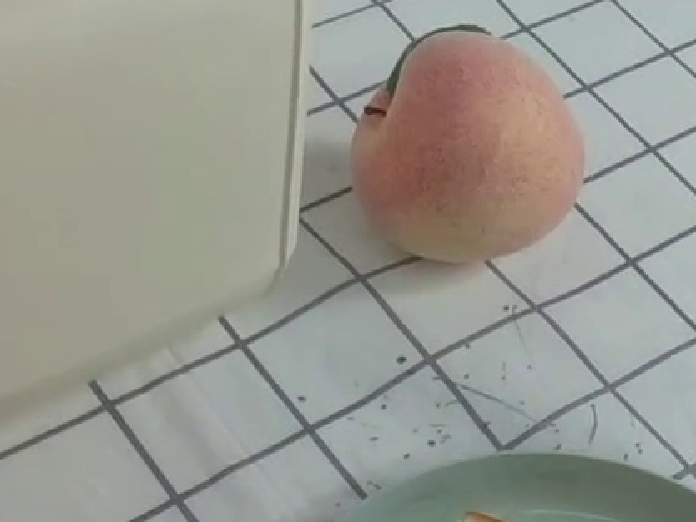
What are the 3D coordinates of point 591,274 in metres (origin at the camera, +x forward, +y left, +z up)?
(0.557, -0.091, -0.005)

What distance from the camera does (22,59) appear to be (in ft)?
1.160

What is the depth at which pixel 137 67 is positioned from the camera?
375 millimetres

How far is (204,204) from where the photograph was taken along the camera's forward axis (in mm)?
431

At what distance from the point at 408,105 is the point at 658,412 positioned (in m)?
0.138

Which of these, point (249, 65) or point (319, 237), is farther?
point (319, 237)

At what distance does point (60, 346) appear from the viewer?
1.426 ft

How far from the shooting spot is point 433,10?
0.647 meters

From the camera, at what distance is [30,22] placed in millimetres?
354

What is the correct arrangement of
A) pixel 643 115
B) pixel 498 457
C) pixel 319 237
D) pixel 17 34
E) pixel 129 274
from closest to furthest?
pixel 17 34 < pixel 129 274 < pixel 498 457 < pixel 319 237 < pixel 643 115

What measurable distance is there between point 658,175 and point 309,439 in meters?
0.197

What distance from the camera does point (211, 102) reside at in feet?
1.315

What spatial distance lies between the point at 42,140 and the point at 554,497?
0.205m

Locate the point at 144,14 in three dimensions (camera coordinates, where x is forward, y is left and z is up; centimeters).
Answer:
(36.9, 4.9, 5.9)

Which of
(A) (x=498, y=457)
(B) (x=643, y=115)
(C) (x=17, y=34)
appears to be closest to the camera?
(C) (x=17, y=34)

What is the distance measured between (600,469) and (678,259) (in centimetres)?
12.5

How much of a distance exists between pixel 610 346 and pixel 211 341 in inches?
5.56

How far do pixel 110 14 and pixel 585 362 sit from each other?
9.25 inches

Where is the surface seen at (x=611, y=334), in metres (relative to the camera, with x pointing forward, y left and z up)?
(0.538, -0.095, -0.027)

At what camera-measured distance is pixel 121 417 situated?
487 millimetres

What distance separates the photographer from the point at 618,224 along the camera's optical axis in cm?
57.7

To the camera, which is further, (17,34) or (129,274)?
(129,274)

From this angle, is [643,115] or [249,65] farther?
[643,115]
